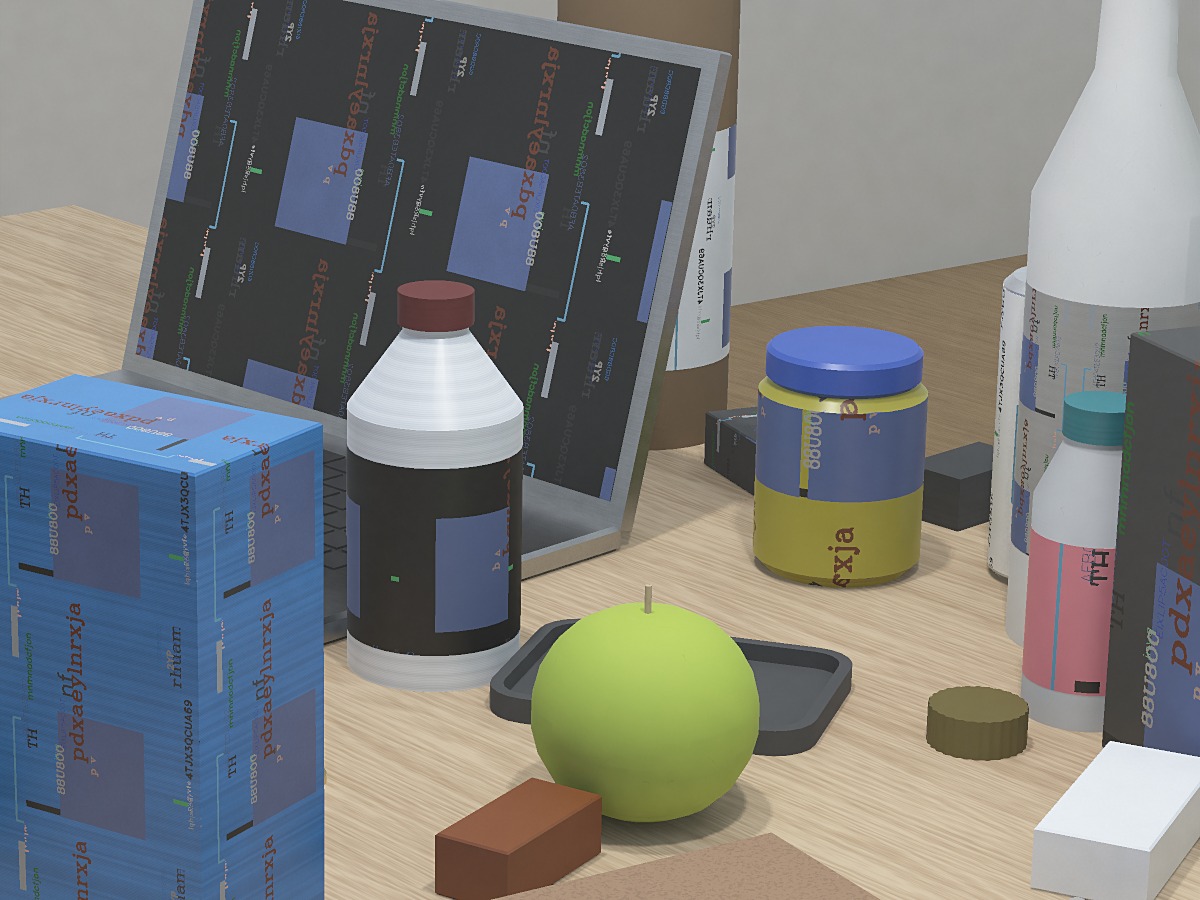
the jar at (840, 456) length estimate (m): 0.1
